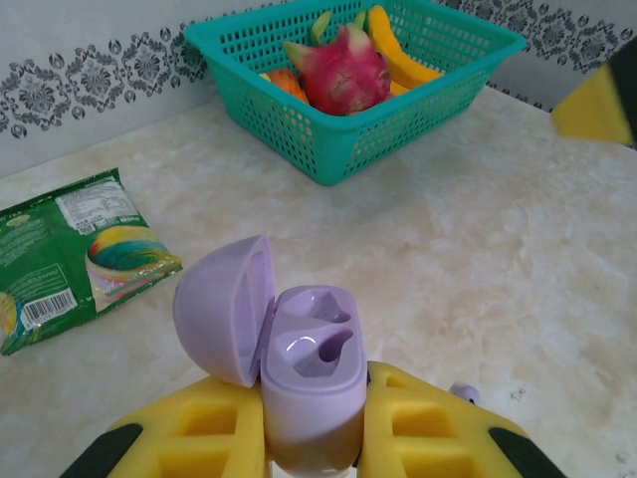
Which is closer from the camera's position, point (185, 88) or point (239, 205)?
point (239, 205)

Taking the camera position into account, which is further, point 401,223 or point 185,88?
point 185,88

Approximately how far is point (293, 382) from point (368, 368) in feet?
0.074

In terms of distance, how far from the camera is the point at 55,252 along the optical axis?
31.3 centimetres

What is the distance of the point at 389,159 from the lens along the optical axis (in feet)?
1.549

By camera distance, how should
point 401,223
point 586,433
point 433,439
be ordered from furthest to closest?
point 401,223, point 586,433, point 433,439

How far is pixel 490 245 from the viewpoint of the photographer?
0.386m

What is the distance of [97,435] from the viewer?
0.251 meters

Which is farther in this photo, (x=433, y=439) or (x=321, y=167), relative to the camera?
(x=321, y=167)

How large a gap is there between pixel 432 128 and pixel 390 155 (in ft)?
0.268

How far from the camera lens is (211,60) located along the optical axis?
0.402 metres

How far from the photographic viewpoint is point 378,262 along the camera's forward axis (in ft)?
1.191

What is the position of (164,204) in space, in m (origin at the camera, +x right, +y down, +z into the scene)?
(-0.150, -0.038, 0.398)

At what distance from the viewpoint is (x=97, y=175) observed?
387mm

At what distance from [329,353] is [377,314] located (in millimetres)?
250

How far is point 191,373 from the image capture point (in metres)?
0.283

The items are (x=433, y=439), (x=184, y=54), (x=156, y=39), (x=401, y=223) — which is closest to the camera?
(x=433, y=439)

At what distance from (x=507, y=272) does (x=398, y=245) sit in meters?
0.103

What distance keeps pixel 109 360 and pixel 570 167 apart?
54.3 centimetres

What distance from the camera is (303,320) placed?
3.41 inches

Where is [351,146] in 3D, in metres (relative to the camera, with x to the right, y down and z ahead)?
(0.039, -0.092, 0.378)

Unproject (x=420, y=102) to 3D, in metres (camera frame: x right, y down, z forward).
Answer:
(0.113, -0.146, 0.407)

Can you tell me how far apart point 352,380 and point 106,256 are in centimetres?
30.1
